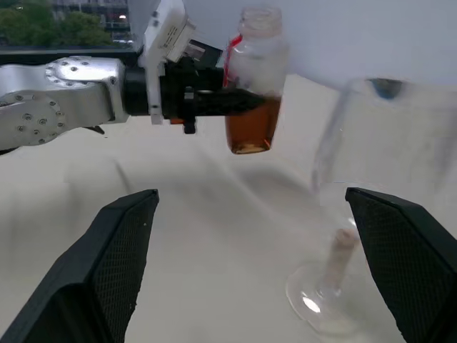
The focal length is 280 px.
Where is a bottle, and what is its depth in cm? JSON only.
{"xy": [258, 53], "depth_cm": 27.5}
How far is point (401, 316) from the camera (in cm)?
7.2
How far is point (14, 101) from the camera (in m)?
0.24
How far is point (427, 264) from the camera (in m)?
0.06
